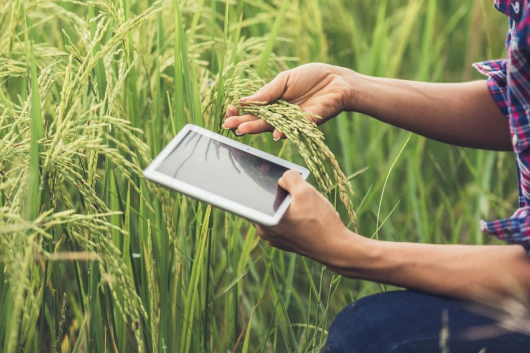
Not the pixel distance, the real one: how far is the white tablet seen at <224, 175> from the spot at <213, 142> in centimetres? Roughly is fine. 8 cm
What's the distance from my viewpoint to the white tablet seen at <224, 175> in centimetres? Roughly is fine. 131 cm
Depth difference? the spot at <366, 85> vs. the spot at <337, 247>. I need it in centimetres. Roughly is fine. 28 cm
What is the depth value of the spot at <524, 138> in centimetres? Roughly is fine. 130 cm
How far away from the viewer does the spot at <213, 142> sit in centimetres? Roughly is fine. 137 cm
